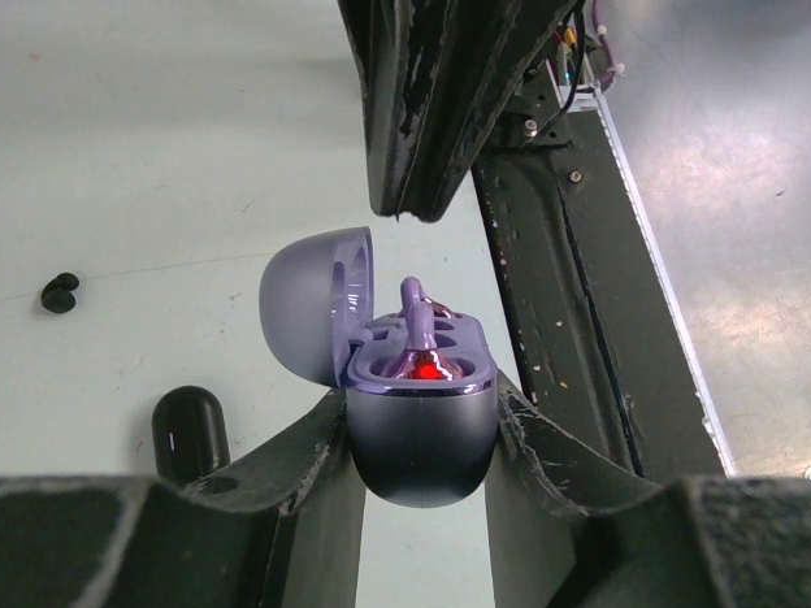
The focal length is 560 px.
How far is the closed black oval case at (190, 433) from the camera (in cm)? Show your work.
Actual size ≈ 3.8 cm
Opposite edges: (154, 440), (223, 428)
Size in pixels = sqrt((223 - 154)^2 + (440 - 428)^2) = 70 px
Depth = focal length * actual size / size in pixels = 560 * 3.8 / 70 = 30.4 cm
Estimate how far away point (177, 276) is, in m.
0.379
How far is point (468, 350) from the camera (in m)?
0.107
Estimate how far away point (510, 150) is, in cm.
45.1
